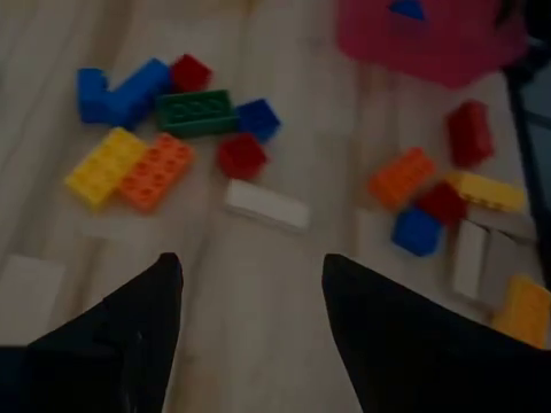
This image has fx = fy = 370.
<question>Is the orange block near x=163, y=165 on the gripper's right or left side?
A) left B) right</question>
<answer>A</answer>
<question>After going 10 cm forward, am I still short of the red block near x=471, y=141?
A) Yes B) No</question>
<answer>A</answer>
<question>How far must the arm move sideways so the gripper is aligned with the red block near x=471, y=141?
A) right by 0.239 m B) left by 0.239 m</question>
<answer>A</answer>
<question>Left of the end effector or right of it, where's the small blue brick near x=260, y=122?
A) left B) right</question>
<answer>B</answer>
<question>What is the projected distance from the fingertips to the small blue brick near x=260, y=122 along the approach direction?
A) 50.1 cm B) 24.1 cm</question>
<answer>B</answer>
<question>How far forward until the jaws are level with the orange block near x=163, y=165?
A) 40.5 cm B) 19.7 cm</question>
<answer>B</answer>
